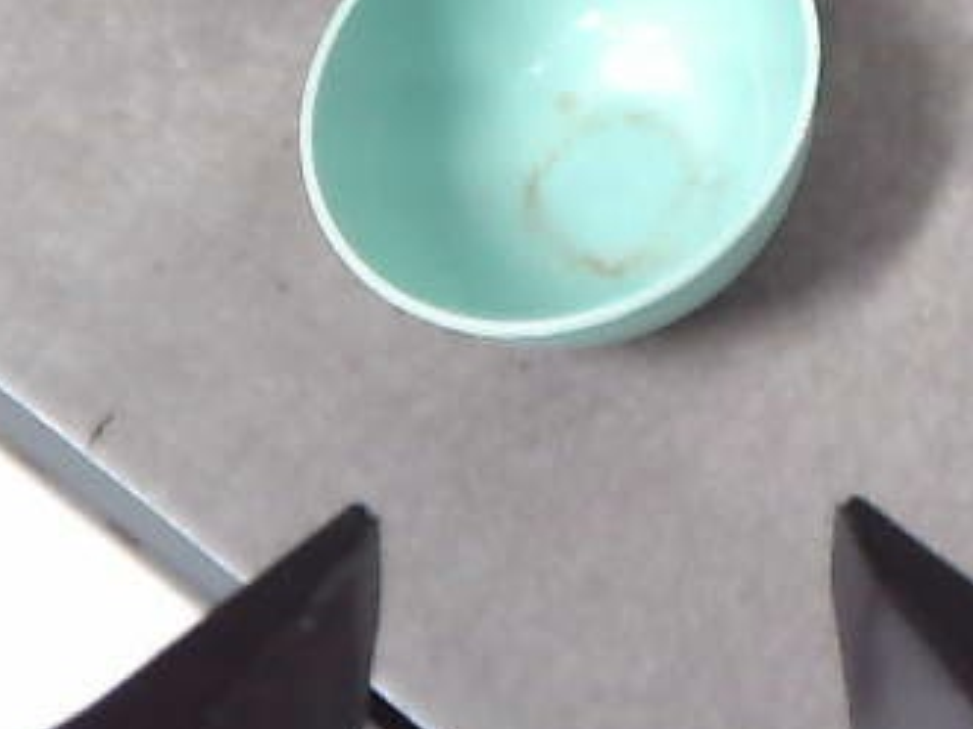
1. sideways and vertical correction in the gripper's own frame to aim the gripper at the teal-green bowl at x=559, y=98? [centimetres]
left by 1.1 cm; down by 2.3 cm
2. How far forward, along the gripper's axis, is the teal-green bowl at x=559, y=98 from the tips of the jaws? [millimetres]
236 mm
